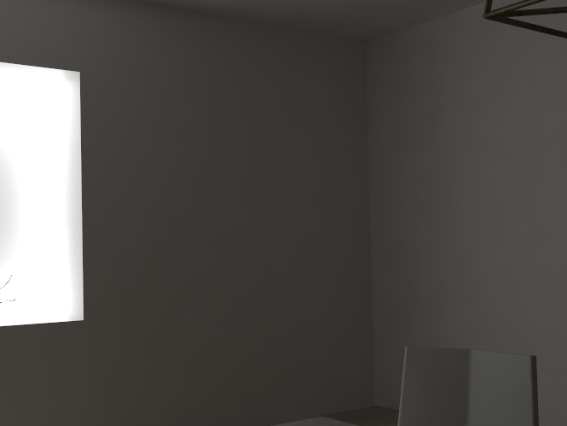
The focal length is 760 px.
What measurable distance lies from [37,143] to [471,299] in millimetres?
2577

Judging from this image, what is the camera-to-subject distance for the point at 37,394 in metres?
3.57

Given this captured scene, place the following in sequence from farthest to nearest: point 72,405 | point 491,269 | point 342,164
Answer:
point 342,164 > point 491,269 > point 72,405

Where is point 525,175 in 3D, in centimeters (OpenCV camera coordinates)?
(128, -20, 410)

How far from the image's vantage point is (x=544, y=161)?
4.01 meters

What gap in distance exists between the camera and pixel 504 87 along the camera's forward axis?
4211mm

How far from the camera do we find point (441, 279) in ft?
14.9

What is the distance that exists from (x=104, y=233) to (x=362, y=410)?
2054 mm

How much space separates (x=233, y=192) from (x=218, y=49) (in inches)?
32.3

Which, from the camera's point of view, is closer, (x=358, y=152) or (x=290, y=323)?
(x=290, y=323)

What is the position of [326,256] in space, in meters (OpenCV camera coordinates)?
(0.27, 0.27, 4.76)

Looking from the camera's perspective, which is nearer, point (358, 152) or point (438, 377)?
point (438, 377)

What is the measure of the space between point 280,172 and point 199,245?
73 cm

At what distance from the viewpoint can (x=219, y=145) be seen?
4.30m

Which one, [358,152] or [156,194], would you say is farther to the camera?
[358,152]

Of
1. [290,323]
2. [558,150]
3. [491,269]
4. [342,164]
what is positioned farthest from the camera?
[342,164]

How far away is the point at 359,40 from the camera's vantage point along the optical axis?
16.4 ft

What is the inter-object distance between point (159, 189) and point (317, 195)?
1120 millimetres

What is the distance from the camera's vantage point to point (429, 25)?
15.2ft

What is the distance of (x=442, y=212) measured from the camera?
14.9 feet

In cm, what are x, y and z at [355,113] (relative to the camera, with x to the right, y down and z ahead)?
(47, -65, 498)

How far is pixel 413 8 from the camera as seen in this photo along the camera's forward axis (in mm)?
4392

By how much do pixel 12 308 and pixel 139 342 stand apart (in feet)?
2.31
